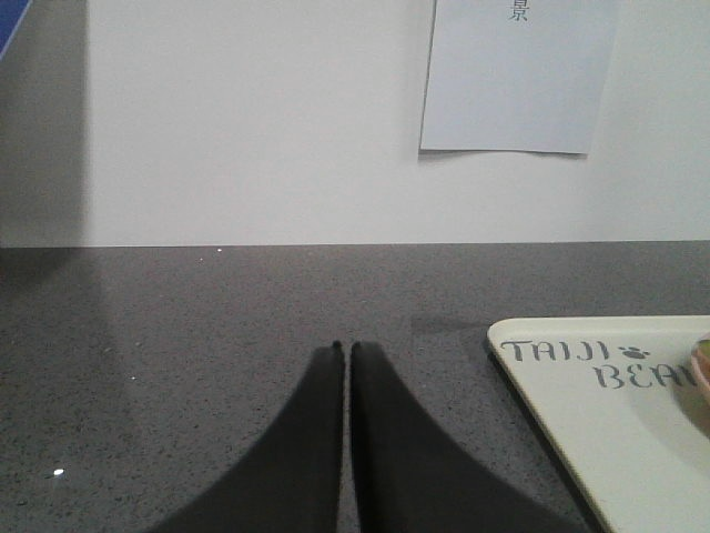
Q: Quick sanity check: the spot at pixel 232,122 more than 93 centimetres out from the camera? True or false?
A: False
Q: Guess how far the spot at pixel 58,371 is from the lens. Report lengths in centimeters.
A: 38.0
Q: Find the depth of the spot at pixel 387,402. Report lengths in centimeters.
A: 8.8
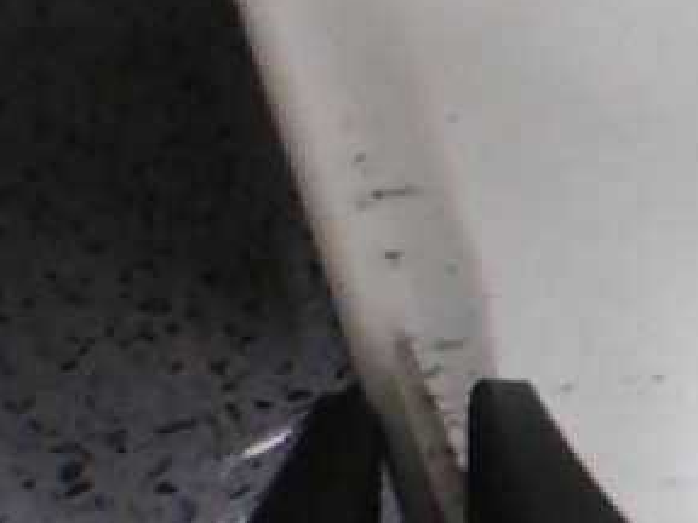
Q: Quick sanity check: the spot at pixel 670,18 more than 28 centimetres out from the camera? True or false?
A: False
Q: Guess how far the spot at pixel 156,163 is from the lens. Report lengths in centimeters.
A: 14.6
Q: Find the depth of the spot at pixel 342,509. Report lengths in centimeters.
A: 9.2
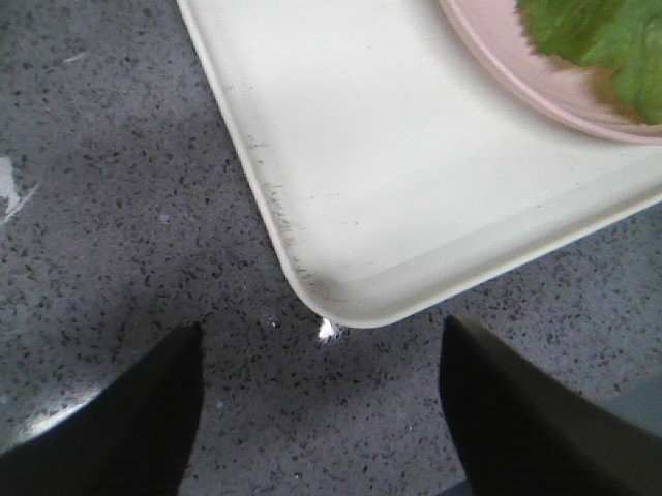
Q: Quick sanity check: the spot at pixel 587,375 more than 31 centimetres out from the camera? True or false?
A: False
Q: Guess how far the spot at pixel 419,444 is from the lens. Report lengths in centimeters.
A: 19.9
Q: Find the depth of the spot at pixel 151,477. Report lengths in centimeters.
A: 8.5
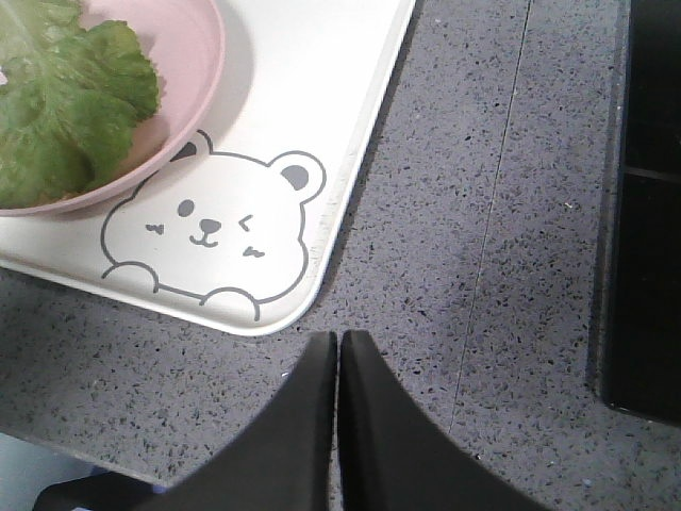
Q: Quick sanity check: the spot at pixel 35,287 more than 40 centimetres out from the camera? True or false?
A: False
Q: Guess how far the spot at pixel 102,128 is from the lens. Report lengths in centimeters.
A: 28.0
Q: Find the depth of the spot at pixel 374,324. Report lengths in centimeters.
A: 25.2
